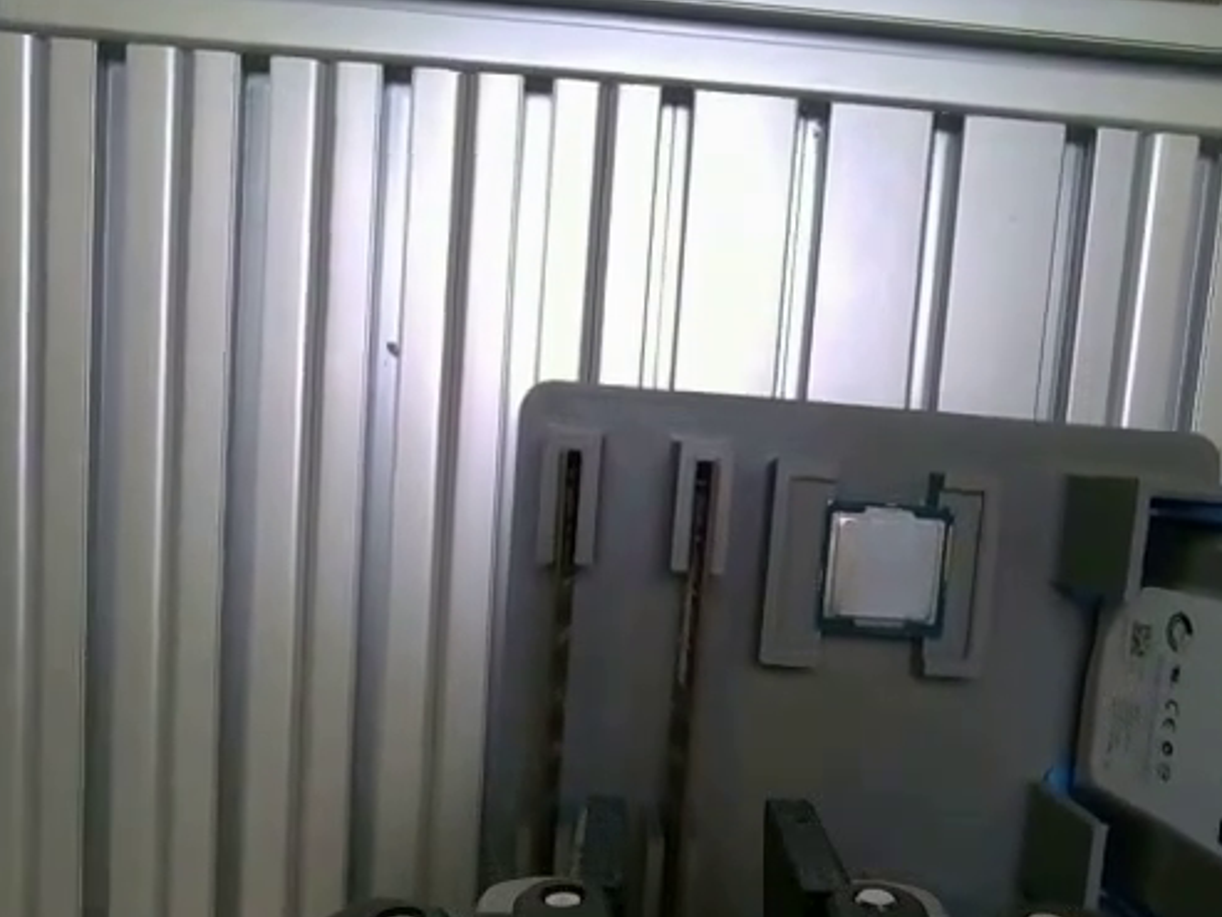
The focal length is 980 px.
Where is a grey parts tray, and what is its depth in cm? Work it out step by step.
Position in the image: (918, 737)
Edge pixels: (496, 694), (1069, 743)
Size in pixels = sqrt((1069 - 496)^2 + (743 - 694)^2) = 575 px
Actual size: about 17.1 cm
Distance = focal length * actual size / size in pixels = 980 * 17.1 / 575 = 29.1 cm
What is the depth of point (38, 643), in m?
0.287
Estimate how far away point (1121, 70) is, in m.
0.281
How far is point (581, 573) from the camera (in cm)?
28.1
